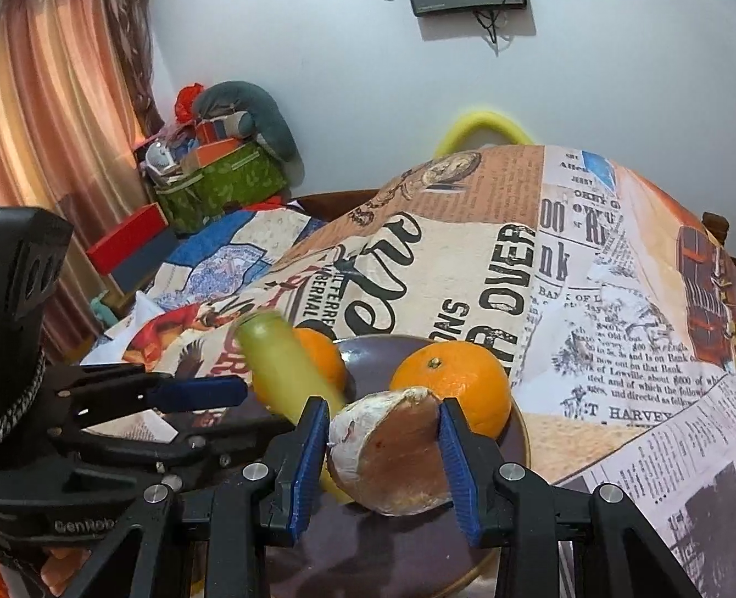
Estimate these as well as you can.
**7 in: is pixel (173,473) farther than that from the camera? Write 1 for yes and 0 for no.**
0

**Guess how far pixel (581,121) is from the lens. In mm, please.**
923 mm

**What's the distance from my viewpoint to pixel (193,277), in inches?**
31.4 in

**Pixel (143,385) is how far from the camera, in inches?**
5.8 in

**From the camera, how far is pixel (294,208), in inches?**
36.8 in

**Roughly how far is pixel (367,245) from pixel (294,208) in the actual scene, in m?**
0.639 m

